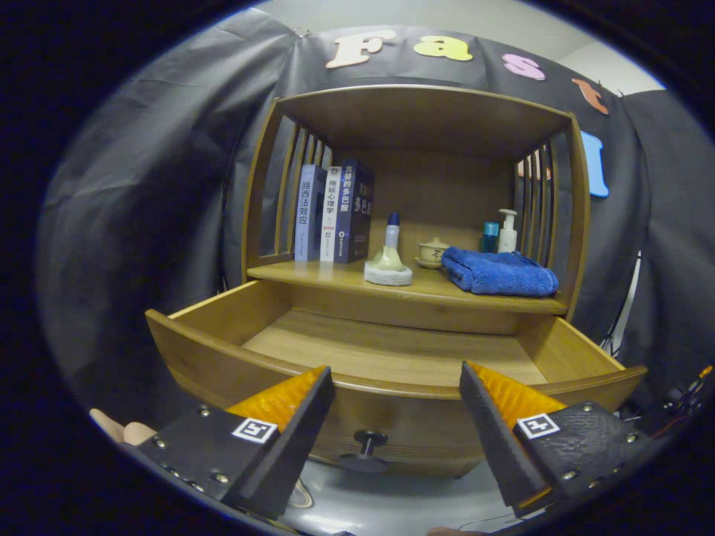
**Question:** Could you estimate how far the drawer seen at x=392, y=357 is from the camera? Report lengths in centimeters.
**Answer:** 35.5 cm

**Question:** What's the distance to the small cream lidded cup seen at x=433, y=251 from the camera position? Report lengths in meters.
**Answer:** 0.530 m

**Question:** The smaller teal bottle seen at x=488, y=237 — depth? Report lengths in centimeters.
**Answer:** 52.5 cm

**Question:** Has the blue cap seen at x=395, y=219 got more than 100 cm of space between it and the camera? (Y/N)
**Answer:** N

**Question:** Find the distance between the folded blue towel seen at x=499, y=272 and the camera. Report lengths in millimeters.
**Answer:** 315 mm

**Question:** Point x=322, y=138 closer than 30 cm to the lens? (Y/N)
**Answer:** N

